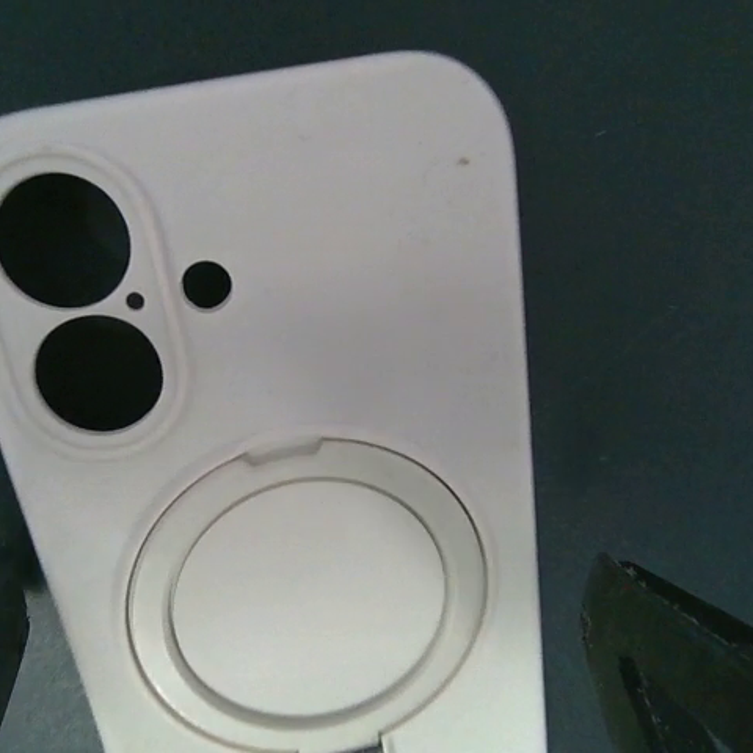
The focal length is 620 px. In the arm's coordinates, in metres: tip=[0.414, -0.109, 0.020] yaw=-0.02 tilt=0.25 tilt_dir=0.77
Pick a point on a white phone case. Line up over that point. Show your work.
White phone case: at (289, 560)
Spot straight below the gripper: (303, 594)
Error right in the image: about -0.002 m
Error up in the image: about 0.006 m
Image right, in the arm's axes = (cos(yaw), sin(yaw)) = (cos(-0.02), sin(-0.02)) = (1.000, -0.020)
Image up, in the arm's axes = (-sin(yaw), cos(yaw)) = (0.020, 1.000)
Move = error right * image right + error up * image up = -0.002 * (1.000, -0.020) + 0.006 * (0.020, 1.000) = (-0.002, 0.006) m
New position = tip + move = (0.414, -0.109) + (-0.002, 0.006) = (0.412, -0.103) m
Distance to move = sqrt((-0.002)^2 + 0.006^2) = 0.006 m
Lined up before moving (within 0.02 m)? 0.006 < 0.02, so yes
